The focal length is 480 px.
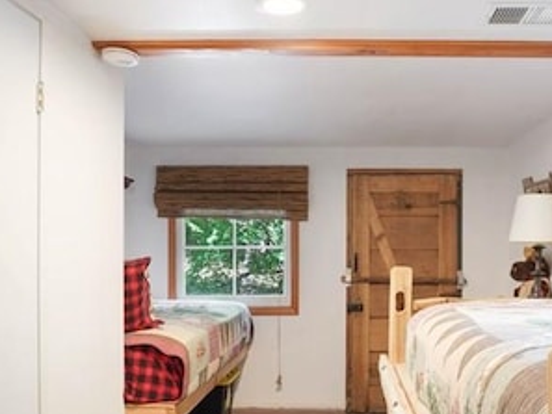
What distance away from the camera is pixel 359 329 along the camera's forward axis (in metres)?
3.98

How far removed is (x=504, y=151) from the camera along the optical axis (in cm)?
393

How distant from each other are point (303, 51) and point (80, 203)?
1.07 metres

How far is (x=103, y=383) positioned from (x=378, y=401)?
254 centimetres

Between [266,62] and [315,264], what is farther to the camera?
[315,264]

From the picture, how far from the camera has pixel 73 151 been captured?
6.46 ft

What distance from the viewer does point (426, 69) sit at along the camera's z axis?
7.65ft

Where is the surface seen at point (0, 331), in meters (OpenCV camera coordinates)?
(-0.81, 0.38, 1.56)

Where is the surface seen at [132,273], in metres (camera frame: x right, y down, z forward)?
(-0.74, 0.37, 2.69)

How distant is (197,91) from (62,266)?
4.37 feet

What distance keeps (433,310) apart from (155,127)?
2539 millimetres

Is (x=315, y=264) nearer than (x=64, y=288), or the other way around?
(x=64, y=288)

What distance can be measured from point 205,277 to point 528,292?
2672mm

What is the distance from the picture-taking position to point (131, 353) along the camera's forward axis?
2.45 meters

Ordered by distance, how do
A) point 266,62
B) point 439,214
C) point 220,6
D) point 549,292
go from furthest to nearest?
point 439,214 → point 549,292 → point 266,62 → point 220,6

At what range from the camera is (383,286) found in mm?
3959

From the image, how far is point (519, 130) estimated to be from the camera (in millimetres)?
3349

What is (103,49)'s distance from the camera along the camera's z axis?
2.12 meters

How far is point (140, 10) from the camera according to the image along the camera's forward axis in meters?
1.84

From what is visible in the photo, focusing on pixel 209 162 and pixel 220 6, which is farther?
pixel 209 162

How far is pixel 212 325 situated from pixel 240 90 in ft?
4.69

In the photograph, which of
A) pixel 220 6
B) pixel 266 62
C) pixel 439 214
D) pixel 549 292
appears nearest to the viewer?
pixel 220 6

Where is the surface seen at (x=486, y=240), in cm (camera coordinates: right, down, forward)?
(183, 29, 391)
